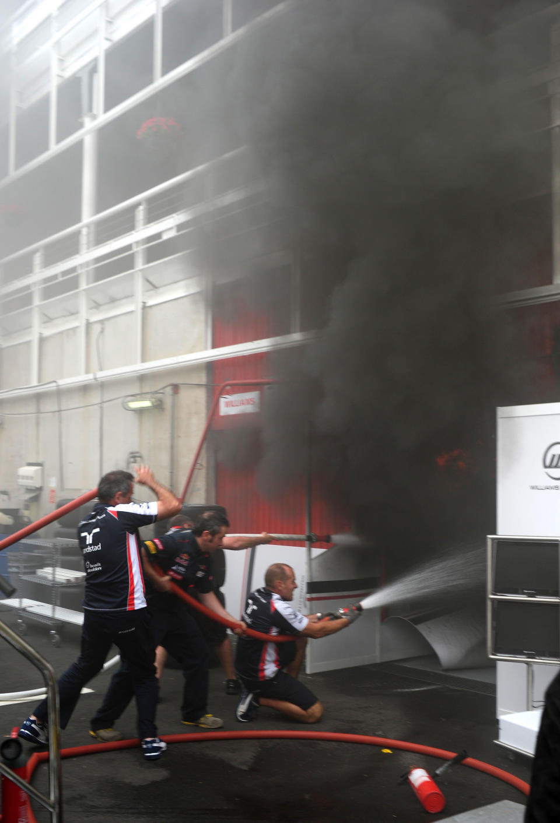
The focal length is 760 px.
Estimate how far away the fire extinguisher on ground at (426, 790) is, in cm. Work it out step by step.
Edges: (413, 769), (440, 812)
Real size ≈ 24.9 cm
Apparent size = √((440 − 413)² + (812 − 769)²) = 51 px
Distance from the camera = focal length × real size ÷ apparent size = 760 × 24.9 ÷ 51 = 371.1 cm
